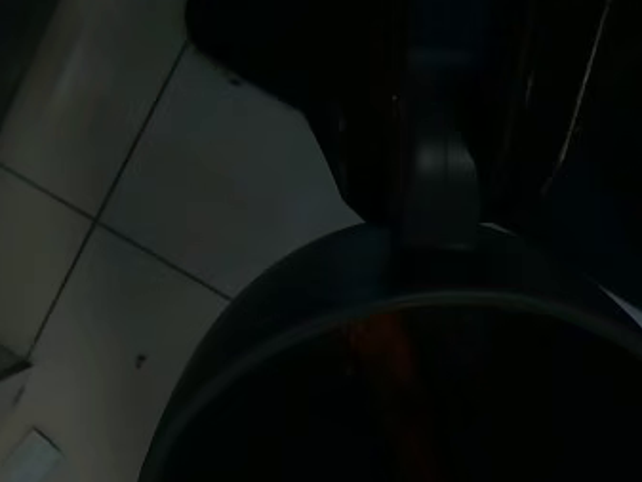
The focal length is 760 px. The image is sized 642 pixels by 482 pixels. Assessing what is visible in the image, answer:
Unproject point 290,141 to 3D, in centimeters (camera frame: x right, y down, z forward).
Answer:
(-2.4, -8.0, 62.9)

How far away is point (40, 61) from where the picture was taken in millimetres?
644

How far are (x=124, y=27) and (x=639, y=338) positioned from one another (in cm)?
61.4

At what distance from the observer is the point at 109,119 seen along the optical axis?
2.122ft

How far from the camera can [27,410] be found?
0.694 meters

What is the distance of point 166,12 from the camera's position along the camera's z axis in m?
0.628

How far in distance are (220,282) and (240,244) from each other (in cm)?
3.8

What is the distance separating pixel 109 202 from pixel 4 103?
0.110m

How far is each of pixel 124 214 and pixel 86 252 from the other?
0.049 m

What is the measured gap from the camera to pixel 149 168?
64.8 cm

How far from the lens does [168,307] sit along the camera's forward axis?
663mm

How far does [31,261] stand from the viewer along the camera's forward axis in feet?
2.212

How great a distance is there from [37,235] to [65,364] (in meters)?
0.118

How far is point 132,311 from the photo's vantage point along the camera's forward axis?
66.8 cm

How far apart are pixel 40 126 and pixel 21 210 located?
74mm

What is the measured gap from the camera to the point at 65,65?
645 mm

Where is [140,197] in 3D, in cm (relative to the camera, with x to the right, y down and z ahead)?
(-15.2, -3.6, 65.3)

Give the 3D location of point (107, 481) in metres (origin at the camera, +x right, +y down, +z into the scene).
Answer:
(-0.196, 0.222, 0.694)
